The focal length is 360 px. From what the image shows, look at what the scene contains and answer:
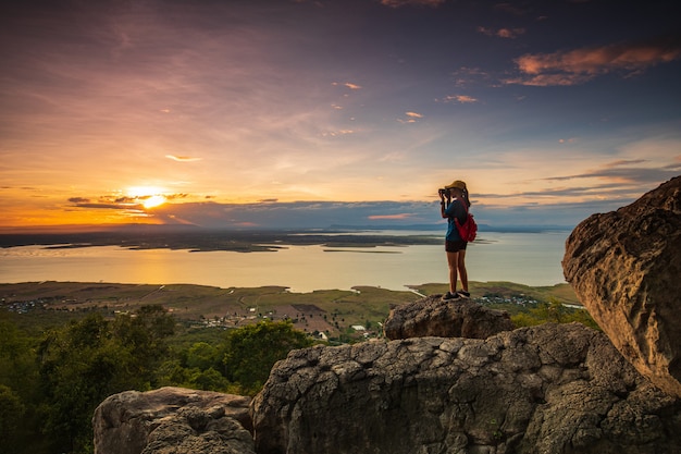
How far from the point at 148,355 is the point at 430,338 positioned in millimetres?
27946

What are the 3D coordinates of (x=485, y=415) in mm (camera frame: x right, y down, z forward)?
(2596, 3365, 6375)

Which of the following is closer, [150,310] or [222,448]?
[222,448]

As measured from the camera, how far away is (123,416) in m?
8.01

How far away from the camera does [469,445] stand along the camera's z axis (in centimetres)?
622

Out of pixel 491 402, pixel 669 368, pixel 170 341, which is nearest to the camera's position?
pixel 669 368

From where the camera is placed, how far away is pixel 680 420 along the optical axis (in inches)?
215

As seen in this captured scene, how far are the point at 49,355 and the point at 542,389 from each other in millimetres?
30600

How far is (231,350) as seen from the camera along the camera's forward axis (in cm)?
3095

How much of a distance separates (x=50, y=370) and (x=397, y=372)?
2641 cm

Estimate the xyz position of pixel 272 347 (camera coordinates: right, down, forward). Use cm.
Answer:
(-573, 1017, 3003)

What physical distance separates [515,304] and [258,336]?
4738 centimetres

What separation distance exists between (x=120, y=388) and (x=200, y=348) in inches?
643

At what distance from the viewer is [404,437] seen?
657cm

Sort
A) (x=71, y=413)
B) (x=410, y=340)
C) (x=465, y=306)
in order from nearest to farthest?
(x=410, y=340) < (x=465, y=306) < (x=71, y=413)

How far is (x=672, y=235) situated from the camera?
17.1 feet

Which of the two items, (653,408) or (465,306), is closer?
(653,408)

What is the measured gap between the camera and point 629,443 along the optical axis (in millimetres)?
5422

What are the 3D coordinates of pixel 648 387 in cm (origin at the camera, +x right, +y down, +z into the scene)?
(505, 262, 584)

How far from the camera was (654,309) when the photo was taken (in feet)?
16.6

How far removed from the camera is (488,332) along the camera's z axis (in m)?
9.62

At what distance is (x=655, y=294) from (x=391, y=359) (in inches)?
178

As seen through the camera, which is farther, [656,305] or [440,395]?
[440,395]
